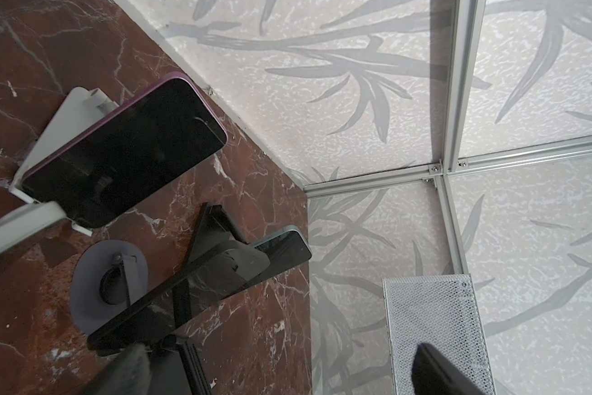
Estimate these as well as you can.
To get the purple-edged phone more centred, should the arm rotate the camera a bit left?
yes
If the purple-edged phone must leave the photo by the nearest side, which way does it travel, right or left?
left
